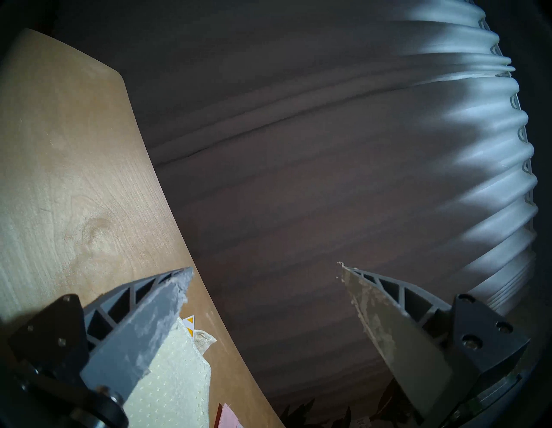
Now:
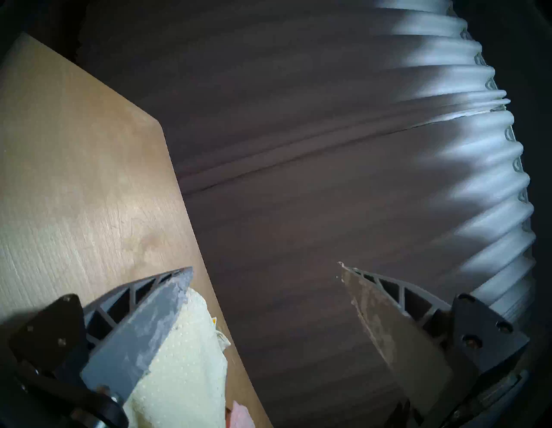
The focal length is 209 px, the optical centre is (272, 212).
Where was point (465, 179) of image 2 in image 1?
[471, 144]
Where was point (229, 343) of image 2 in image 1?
[214, 340]
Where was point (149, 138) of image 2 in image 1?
[102, 91]
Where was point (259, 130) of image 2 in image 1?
[247, 84]
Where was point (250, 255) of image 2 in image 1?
[242, 226]
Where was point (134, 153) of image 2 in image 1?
[78, 109]
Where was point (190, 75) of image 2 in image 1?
[167, 28]
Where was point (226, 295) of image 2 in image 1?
[219, 268]
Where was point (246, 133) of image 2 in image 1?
[232, 88]
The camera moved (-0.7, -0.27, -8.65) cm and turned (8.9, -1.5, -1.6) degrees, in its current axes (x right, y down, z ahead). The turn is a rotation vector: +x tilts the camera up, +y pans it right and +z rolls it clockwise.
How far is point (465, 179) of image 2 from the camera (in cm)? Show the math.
Same point in image 1: (471, 144)
Lens distortion: too large to triangulate
Depth by eye ≈ 105.9 cm
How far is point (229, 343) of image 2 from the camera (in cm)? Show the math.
Same point in image 1: (214, 340)
Lens distortion: too large to triangulate
Depth by eye ≈ 33.5 cm
